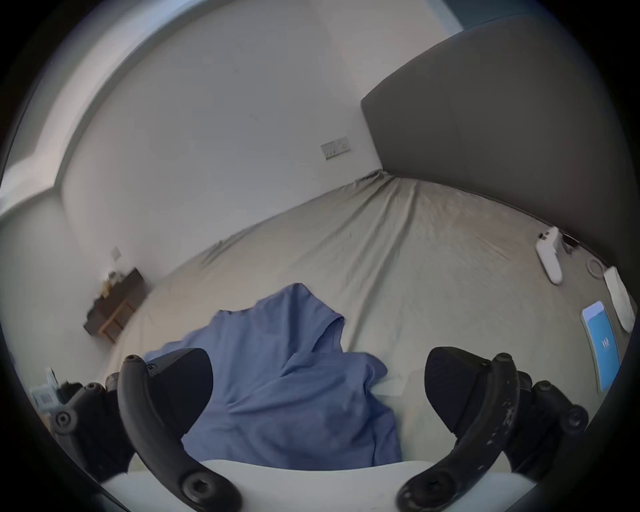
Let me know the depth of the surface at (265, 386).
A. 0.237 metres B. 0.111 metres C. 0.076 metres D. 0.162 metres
A. 0.237 metres
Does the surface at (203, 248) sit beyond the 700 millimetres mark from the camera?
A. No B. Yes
B. Yes
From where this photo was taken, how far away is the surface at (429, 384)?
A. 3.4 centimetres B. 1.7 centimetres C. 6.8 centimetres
C. 6.8 centimetres
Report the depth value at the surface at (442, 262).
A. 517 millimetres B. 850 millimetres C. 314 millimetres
C. 314 millimetres
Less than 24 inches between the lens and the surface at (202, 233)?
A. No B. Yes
A. No
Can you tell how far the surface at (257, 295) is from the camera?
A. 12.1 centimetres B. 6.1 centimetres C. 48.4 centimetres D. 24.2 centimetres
C. 48.4 centimetres
